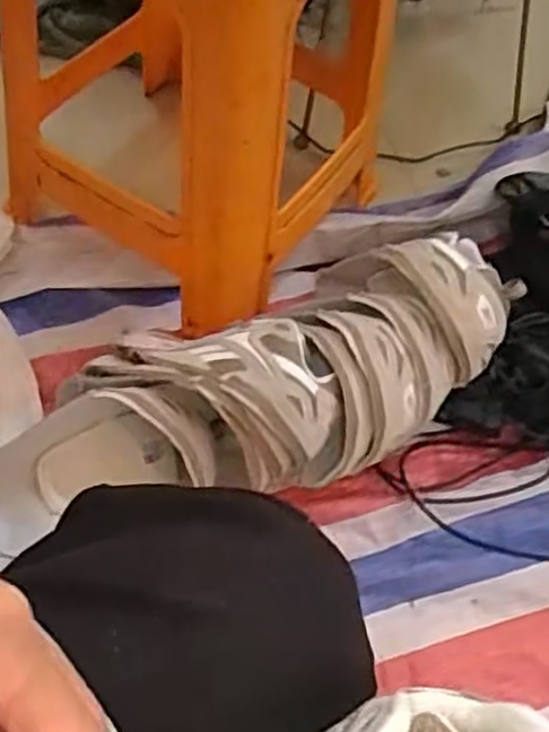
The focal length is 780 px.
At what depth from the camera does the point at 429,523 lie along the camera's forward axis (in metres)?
0.827

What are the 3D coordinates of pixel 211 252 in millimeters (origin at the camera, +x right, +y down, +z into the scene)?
(-66, -120, 810)

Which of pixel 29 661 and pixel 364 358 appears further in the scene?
pixel 364 358

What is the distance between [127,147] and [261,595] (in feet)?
3.088

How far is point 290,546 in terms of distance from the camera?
1.107 ft

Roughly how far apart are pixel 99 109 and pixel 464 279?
61.3 cm

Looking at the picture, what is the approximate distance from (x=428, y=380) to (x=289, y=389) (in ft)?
0.469

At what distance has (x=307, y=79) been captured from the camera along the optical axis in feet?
3.424

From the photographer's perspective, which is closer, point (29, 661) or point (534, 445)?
point (29, 661)

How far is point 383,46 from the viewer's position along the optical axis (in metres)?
0.879

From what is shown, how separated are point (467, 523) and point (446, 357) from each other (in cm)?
17.2

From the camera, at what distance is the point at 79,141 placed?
3.707ft

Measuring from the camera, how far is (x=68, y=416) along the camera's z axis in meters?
0.734

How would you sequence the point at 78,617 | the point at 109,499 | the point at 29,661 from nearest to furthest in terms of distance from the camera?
the point at 29,661
the point at 78,617
the point at 109,499

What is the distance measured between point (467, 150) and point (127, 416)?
2.131 ft

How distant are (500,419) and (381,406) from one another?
0.597 ft

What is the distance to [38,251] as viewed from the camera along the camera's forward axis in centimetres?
95.0

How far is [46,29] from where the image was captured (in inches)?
43.96

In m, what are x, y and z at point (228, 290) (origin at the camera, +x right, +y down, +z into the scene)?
(-0.049, -0.081, 0.830)

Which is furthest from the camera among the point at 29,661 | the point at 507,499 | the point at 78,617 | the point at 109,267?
the point at 109,267

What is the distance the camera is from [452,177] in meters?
1.137

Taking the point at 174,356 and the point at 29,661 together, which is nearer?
the point at 29,661

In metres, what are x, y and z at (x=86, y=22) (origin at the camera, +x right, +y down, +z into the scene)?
(-0.281, -0.514, 1.109)
